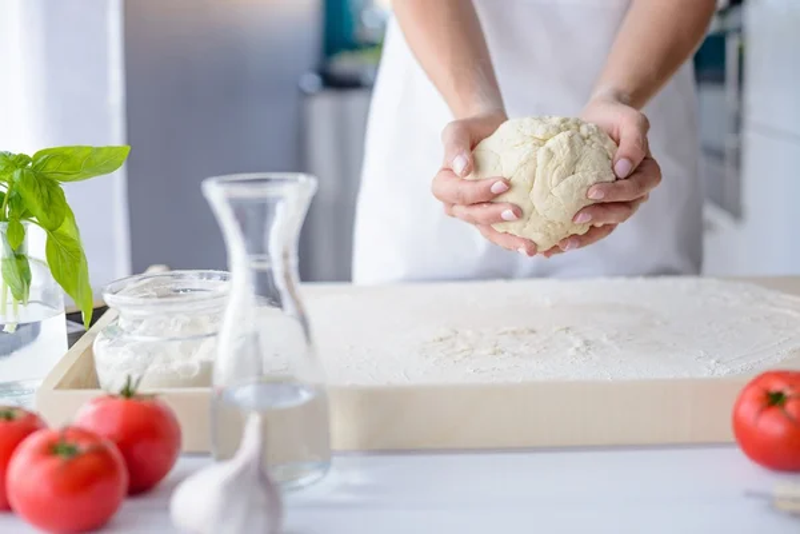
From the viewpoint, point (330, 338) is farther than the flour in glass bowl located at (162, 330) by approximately 0.21 meters.
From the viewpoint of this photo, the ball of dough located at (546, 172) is 1.38 meters away.
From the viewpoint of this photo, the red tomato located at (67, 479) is 1.00 meters away.
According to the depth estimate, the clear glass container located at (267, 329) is 1.08 meters from the camera.
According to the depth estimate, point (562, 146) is 1.38 meters from the camera.
